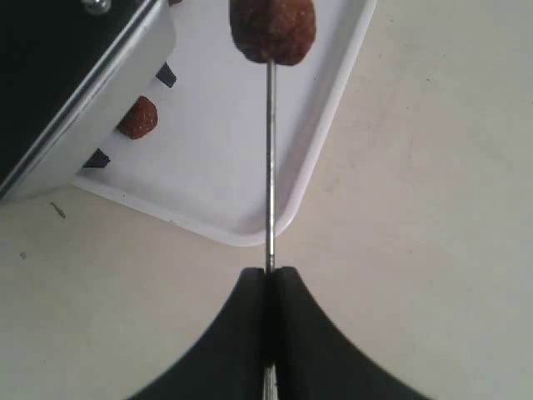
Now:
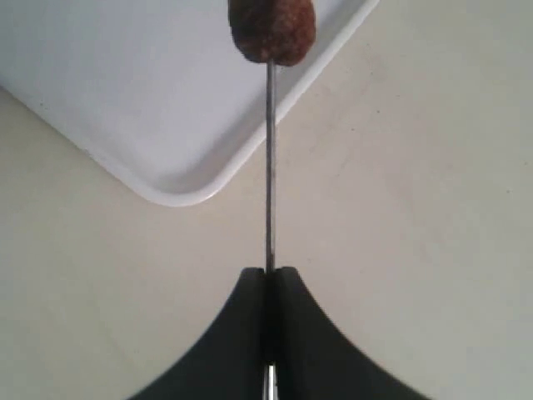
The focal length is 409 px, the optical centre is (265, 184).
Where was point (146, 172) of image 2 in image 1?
[225, 220]
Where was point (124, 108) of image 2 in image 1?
[188, 171]
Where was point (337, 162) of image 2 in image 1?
[404, 144]
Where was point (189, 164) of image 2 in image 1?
[260, 200]
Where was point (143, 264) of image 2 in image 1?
hidden
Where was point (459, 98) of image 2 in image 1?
[516, 26]
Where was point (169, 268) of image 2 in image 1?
hidden
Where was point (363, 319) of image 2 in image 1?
[493, 296]
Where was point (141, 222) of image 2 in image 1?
[236, 268]
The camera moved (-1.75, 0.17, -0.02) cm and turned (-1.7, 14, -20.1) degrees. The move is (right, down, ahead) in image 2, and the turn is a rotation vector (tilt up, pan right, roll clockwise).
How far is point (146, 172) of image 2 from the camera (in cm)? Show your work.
Match in image 1: (225, 220)
Lens distortion: small
Corrected for the turn = (225, 220) rotated by (1.7, -14, 20.1) degrees = (113, 175)
Disparity in x = 113 − 146 = -33 px
Pixels from centre = 113 − 265 = -152 px
Depth = (focal length × move right − pixels from centre × move ahead) / disparity = (409 × (-1.75) − (-152) × (-0.02)) / (-33) = (-715.75 − 3.04) / (-33) = -718.79 / (-33) = 21.8 cm
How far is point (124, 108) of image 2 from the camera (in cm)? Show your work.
Match in image 1: (188, 171)
Lens distortion: small
Corrected for the turn = (188, 171) rotated by (1.7, -14, 20.1) degrees = (92, 111)
Disparity in x = 92 − 124 = -32 px
Pixels from centre = 92 − 265 = -173 px
Depth = (focal length × move right − pixels from centre × move ahead) / disparity = (409 × (-1.75) − (-173) × (-0.02)) / (-32) = (-715.75 − 3.46) / (-32) = -719.21 / (-32) = 22.5 cm
